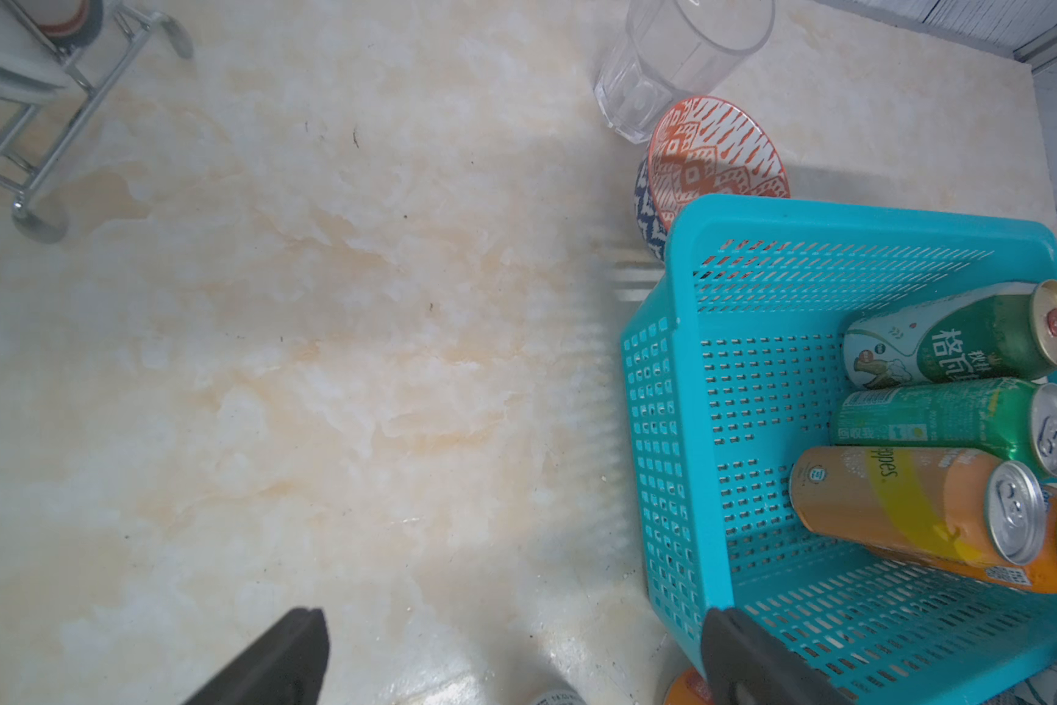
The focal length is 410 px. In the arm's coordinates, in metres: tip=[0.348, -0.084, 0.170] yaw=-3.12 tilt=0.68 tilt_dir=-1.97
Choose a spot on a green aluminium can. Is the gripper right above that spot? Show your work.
Green aluminium can: pixel (985, 405)
Spot straight below the gripper: (418, 512)
Offset right in the picture ≈ 0.328 m
Offset up in the picture ≈ 0.059 m
Picture right, in the arm's axes = (cos(yaw), sin(yaw)) = (cos(-3.12), sin(-3.12)) = (-1.000, -0.022)
Picture up, in the arm's axes = (-sin(yaw), cos(yaw)) = (0.022, -1.000)
Move = offset right × picture right + offset up × picture up = 0.328 × (-1.000, -0.022) + 0.059 × (0.022, -1.000) = (-0.327, -0.066) m
Target = tip + move = (0.348, -0.084) + (-0.327, -0.066) = (0.021, -0.150) m
Length of the move = √((-0.327)² + (-0.066)²) = 0.334 m
Lined up (within 0.02 m)? 0.334 ≥ 0.02, so no
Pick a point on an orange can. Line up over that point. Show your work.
Orange can: pixel (953, 504)
Spot straight below the gripper: (418, 512)
Offset right in the picture ≈ 0.279 m
Offset up in the picture ≈ 0.006 m
Picture right, in the arm's axes = (cos(yaw), sin(yaw)) = (cos(-3.12), sin(-3.12)) = (-1.000, -0.022)
Picture up, in the arm's axes = (-sin(yaw), cos(yaw)) = (0.022, -1.000)
Move = offset right × picture right + offset up × picture up = 0.279 × (-1.000, -0.022) + 0.006 × (0.022, -1.000) = (-0.279, -0.012) m
Target = tip + move = (0.348, -0.084) + (-0.279, -0.012) = (0.069, -0.096) m
Length of the move = √((-0.279)² + (-0.012)²) = 0.279 m
Lined up to begin with (within 0.02 m)? 0.279 ≥ 0.02, so no
